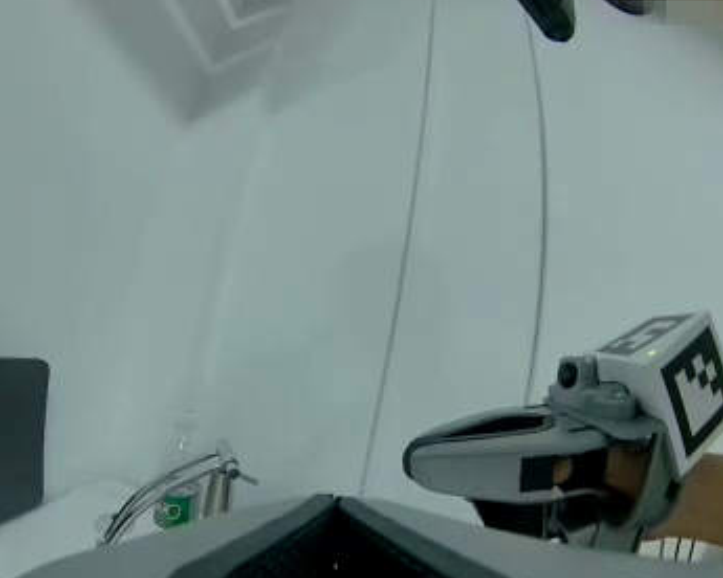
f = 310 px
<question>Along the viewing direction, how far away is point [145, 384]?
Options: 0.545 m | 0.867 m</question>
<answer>0.545 m</answer>
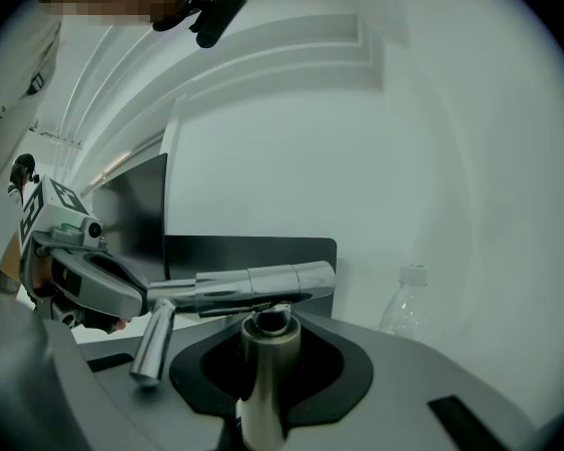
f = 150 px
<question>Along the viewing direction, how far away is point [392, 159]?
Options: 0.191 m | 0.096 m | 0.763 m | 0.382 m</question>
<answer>0.382 m</answer>
